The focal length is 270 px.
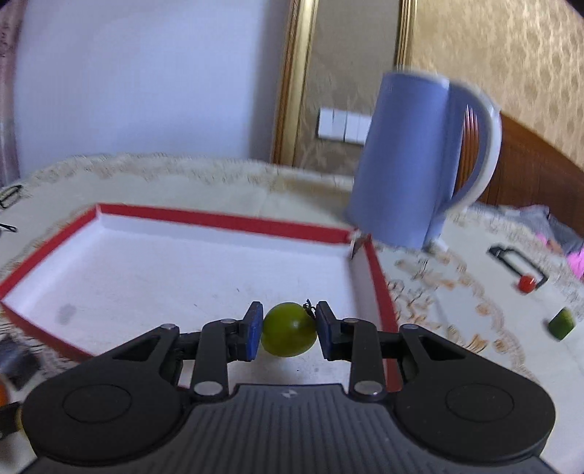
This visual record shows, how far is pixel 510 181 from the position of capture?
85.9 cm

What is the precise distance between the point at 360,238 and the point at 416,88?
19.6 centimetres

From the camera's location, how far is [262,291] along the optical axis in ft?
0.769

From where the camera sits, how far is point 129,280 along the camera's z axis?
8.59 inches

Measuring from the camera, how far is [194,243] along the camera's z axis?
0.929 feet

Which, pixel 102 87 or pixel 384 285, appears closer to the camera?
pixel 384 285

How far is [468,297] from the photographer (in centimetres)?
25.7

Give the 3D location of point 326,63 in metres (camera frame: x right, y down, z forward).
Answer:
(0.113, -0.548, 0.694)

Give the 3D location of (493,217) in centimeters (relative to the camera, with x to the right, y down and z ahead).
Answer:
(50.5, -6.5, 53.6)

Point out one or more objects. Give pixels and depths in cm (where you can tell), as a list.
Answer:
- green tomato [289, 334]: 13.2 cm
- small red tomato [526, 283]
- red box [226, 219]: 27.9 cm

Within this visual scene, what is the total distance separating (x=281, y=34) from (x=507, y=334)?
3.137ft

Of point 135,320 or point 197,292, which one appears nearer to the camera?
point 135,320

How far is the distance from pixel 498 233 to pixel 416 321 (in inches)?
15.95

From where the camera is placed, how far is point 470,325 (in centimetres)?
21.9

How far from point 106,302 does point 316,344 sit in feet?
0.581

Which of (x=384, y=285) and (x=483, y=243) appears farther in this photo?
(x=483, y=243)

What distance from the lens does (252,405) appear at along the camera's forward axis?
5.1 centimetres

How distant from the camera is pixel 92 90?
27.24 inches
